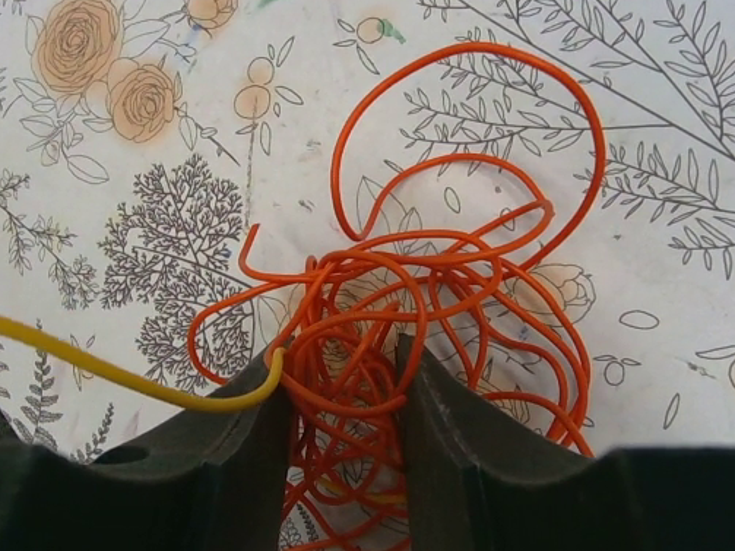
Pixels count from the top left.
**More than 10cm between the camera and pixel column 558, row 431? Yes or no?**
Yes.

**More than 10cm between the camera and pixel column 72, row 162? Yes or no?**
Yes.

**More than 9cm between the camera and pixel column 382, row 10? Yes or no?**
Yes.

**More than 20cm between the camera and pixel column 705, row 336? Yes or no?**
No.

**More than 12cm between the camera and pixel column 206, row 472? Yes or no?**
No.

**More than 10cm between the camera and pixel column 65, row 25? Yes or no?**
Yes.

